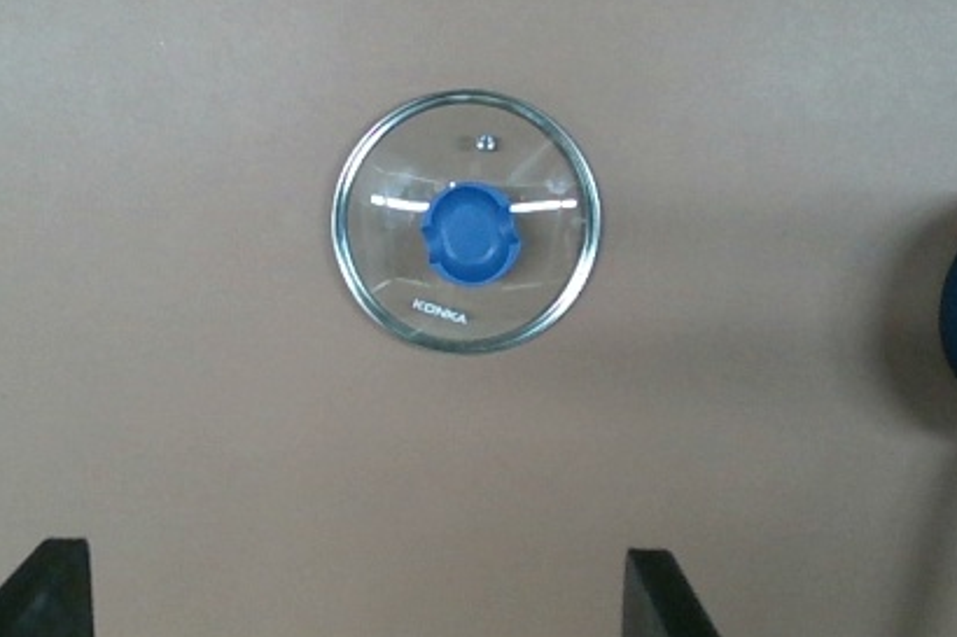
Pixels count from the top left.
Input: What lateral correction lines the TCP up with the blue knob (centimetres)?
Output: Right by 4.1 centimeters.
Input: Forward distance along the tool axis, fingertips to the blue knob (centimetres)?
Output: ~38.0 centimeters.
